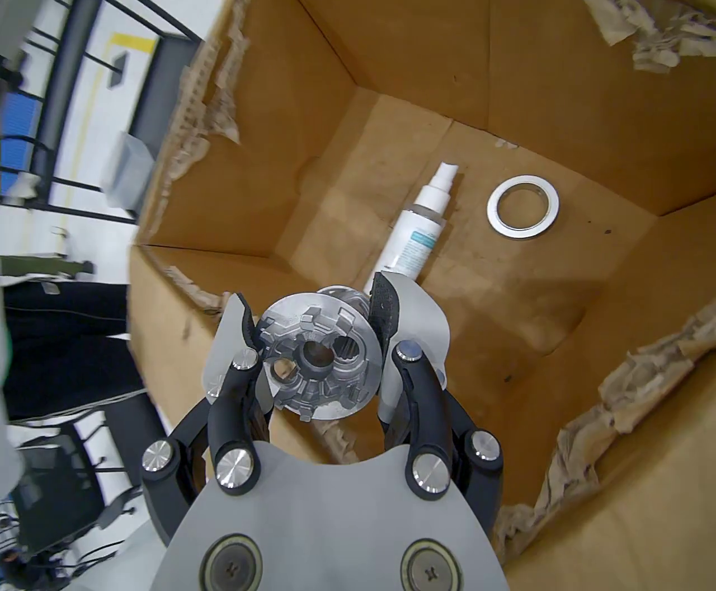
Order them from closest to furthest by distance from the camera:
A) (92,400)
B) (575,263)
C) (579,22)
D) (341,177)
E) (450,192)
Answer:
(579,22) < (575,263) < (450,192) < (341,177) < (92,400)

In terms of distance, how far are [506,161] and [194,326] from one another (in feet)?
0.907

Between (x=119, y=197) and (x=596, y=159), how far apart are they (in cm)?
147.0

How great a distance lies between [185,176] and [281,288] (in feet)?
0.417

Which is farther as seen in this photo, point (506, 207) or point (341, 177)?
point (341, 177)

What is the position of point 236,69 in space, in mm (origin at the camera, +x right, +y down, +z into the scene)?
(-78, -157, 184)

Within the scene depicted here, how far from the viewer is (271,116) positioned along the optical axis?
0.227 meters

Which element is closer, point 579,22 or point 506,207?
point 579,22

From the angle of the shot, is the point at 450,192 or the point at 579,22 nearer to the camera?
the point at 579,22

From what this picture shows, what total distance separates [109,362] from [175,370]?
0.713m

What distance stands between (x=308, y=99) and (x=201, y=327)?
22.2 cm

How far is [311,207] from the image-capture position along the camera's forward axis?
316 mm

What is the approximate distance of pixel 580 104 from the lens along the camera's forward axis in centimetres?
13.3

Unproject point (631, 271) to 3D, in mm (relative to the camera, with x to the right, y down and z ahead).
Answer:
(196, -12, 168)

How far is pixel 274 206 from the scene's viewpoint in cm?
29.8

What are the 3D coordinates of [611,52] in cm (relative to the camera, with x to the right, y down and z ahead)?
(11.1, -9.9, 9.5)

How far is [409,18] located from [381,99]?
0.127m

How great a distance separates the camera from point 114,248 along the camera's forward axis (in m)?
1.938

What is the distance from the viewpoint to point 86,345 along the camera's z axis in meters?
0.654

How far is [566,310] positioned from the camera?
0.682 ft

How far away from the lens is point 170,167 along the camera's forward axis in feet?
0.647

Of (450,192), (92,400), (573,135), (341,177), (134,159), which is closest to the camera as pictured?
(573,135)

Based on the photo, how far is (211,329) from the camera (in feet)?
0.565
